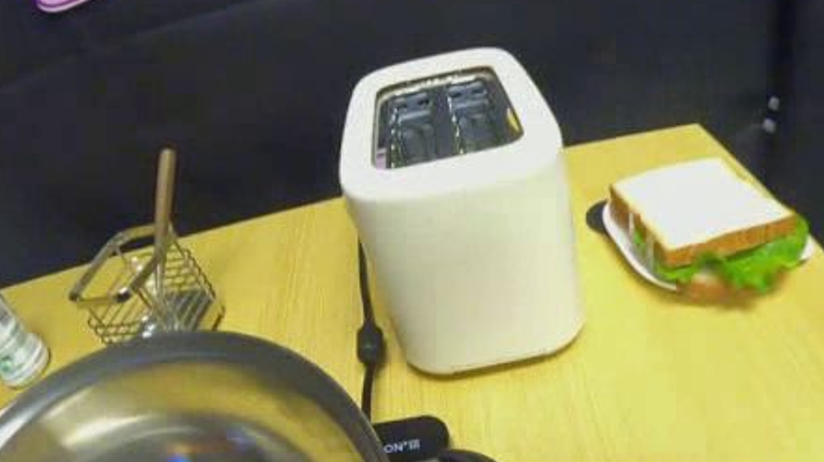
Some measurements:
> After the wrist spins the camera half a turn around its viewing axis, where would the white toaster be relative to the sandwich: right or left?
right
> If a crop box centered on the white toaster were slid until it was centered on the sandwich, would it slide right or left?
right
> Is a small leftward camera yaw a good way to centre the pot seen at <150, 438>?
yes
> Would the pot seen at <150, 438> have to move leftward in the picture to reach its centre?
no
